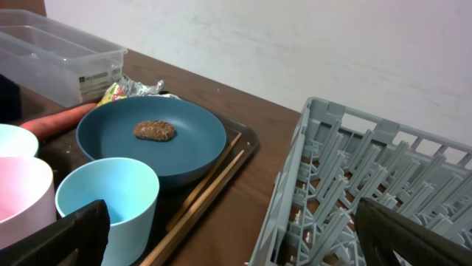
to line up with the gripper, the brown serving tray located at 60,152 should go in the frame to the right.
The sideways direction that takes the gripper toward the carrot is left.
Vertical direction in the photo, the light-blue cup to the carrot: up.
